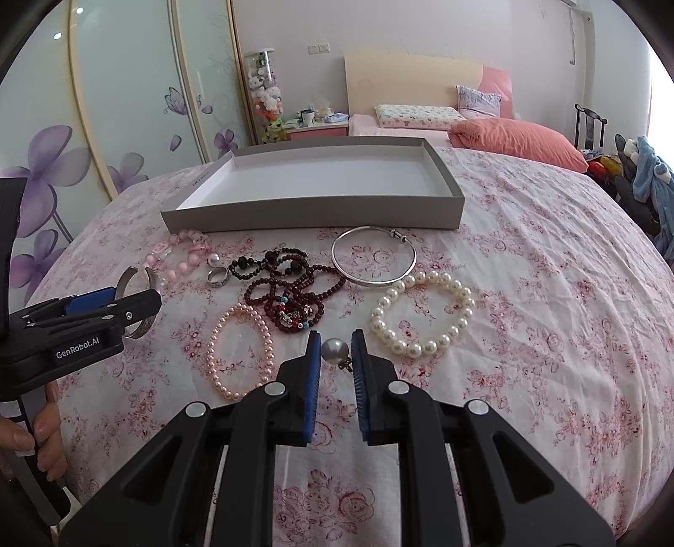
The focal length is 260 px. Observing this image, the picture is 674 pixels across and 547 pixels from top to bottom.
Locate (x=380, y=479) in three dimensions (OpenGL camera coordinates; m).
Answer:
(0.021, -0.100, -0.096)

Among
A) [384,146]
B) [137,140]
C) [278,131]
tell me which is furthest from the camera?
[278,131]

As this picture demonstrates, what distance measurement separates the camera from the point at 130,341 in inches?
6.48

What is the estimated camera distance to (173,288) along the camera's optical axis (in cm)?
20.6

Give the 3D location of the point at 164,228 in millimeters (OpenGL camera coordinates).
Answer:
(-231, 60, -291)

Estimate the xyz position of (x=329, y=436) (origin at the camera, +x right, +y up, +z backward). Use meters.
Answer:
(-0.004, -0.085, -0.115)

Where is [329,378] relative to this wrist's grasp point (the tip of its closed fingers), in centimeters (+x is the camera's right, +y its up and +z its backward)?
(-0.5, -2.4, -1.1)

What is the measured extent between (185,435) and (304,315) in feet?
0.40

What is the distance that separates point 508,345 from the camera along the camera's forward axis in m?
0.14

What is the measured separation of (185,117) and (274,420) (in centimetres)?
169.9

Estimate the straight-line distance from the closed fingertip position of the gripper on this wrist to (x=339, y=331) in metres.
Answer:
0.03

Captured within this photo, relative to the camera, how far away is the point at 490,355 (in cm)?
13.6

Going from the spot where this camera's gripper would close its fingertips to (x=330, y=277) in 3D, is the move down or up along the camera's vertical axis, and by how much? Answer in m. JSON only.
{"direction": "up", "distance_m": 0.033}

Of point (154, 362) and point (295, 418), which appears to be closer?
point (295, 418)

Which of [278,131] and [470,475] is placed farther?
[278,131]

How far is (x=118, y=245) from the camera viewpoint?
0.28 metres

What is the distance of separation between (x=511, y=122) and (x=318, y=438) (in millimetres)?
1501

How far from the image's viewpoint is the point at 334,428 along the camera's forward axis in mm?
119

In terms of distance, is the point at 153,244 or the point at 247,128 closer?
the point at 153,244

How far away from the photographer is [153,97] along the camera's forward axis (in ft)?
2.76

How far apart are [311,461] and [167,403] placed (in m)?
0.10

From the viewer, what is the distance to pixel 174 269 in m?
0.23

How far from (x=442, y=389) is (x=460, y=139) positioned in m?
1.51

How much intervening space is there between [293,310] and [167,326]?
0.11 metres

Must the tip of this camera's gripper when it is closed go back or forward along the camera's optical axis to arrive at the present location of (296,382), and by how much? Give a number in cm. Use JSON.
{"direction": "back", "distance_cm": 5.3}

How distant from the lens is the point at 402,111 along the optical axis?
1577 mm

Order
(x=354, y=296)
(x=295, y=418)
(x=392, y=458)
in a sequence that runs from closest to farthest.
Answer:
(x=295, y=418) → (x=392, y=458) → (x=354, y=296)
